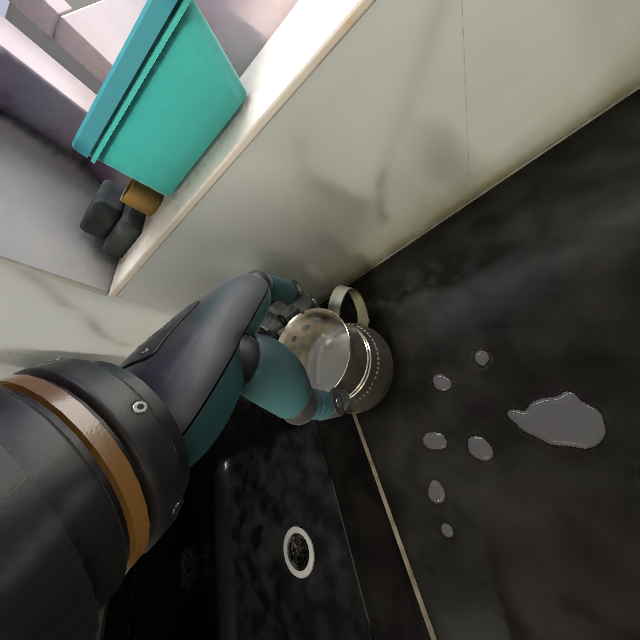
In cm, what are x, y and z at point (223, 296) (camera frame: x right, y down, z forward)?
(-4.5, -1.1, 10.5)

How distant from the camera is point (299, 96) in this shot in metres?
0.139

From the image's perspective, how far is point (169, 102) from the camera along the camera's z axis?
0.487ft

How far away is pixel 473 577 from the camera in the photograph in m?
0.155

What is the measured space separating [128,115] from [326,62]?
0.130m

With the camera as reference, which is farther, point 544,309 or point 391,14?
point 544,309

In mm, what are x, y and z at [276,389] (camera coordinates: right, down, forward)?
(-19, 31, 100)

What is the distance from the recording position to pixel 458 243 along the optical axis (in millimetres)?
235

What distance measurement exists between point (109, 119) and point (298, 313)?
181 millimetres

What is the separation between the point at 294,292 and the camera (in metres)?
0.173

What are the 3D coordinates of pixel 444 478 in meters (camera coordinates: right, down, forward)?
(0.099, 0.127, 0.180)

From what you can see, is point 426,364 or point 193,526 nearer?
point 426,364

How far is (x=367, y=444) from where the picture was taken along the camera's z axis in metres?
0.220

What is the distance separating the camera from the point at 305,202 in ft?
0.635

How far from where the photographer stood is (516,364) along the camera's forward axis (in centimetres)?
17.9

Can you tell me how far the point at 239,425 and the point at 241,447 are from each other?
16.5 cm

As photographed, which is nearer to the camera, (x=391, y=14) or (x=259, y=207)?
(x=391, y=14)

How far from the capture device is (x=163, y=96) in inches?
5.72

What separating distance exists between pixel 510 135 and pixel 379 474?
32.3cm

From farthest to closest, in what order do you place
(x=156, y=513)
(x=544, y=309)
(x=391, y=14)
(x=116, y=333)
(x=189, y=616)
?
(x=189, y=616) → (x=116, y=333) → (x=544, y=309) → (x=391, y=14) → (x=156, y=513)

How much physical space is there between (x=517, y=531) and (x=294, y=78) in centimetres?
31.9

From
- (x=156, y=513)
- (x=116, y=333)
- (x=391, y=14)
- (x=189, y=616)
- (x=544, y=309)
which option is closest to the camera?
(x=156, y=513)

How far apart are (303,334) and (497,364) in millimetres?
169
